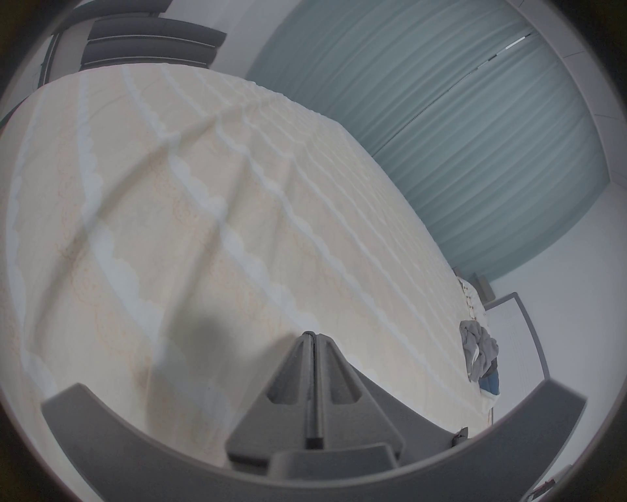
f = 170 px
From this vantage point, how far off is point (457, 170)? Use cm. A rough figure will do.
About 103 centimetres.

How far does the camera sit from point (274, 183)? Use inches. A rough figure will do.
Around 7 inches.

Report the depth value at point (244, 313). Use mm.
The depth is 98 millimetres.

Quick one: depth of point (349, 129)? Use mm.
About 1225 millimetres from the camera.

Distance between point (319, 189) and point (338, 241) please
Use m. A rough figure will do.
They're about 0.09 metres apart.

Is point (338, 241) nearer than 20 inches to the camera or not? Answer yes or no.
yes

